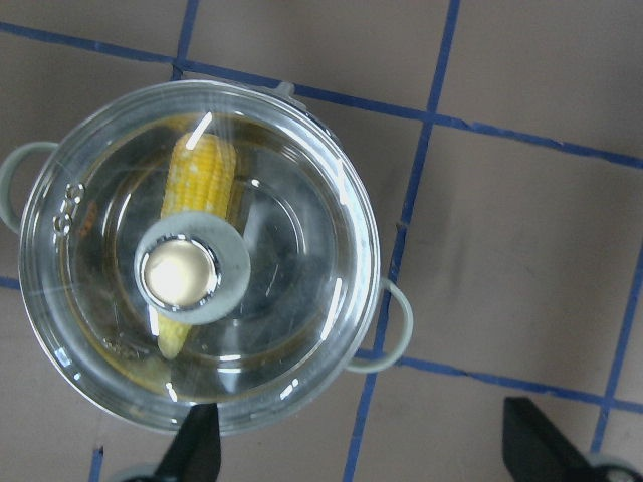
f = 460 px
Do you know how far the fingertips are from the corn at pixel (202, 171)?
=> 24.2 centimetres.
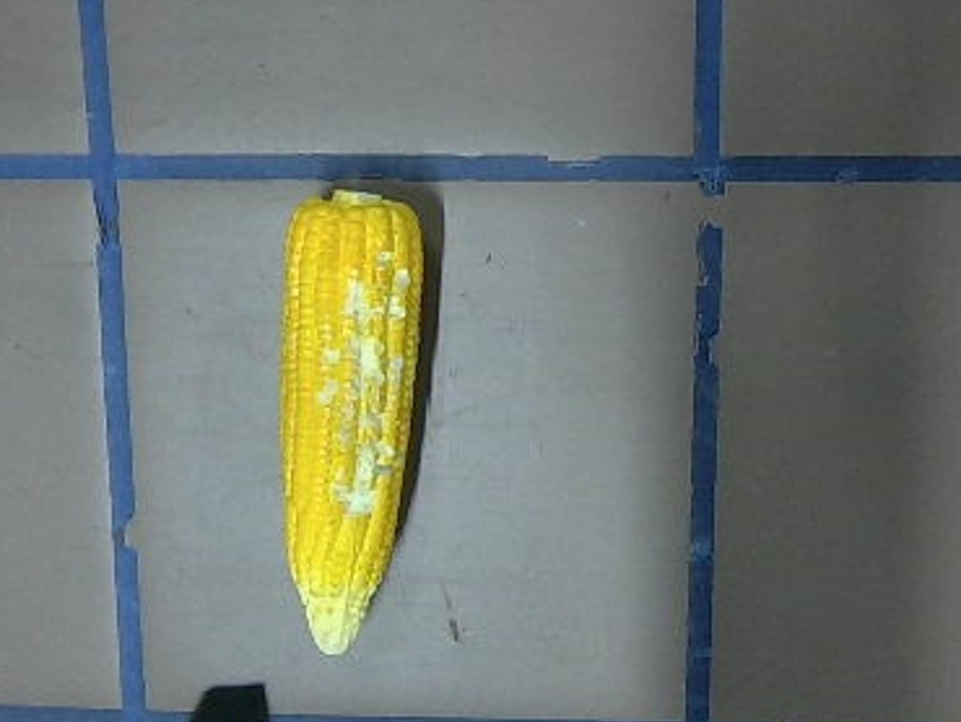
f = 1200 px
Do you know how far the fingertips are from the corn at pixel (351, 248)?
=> 29.6 centimetres.
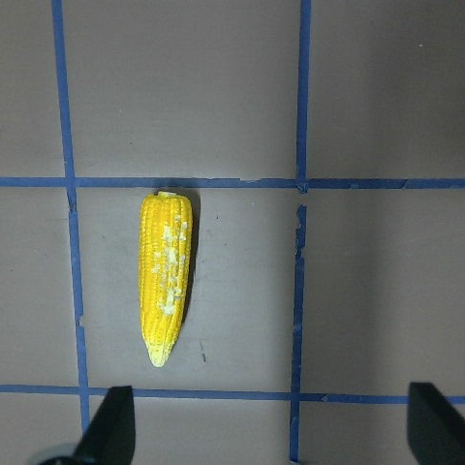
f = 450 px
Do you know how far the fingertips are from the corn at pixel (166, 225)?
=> 28.6 centimetres.
